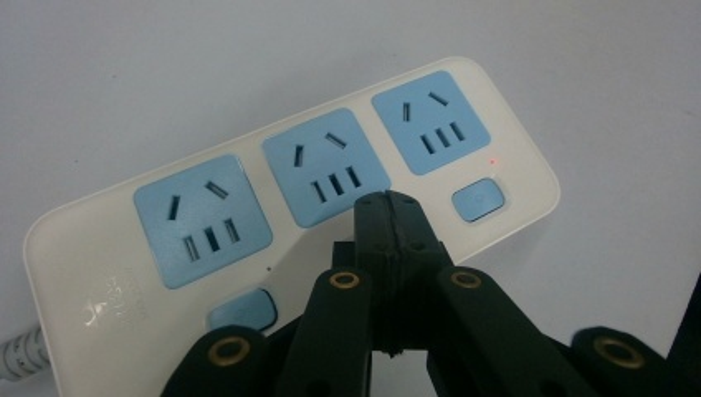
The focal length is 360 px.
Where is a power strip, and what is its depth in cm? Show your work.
Location: (189, 252)
Edge pixels: (43, 326), (526, 135)
Apparent span = √((526 − 43)² + (326 − 135)²) = 519 px
Actual span ≈ 16.5 cm
Depth = focal length × actual span ÷ apparent span = 360 × 16.5 ÷ 519 = 11.4 cm
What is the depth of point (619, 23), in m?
0.192
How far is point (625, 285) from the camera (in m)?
0.149
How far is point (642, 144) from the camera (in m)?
0.171
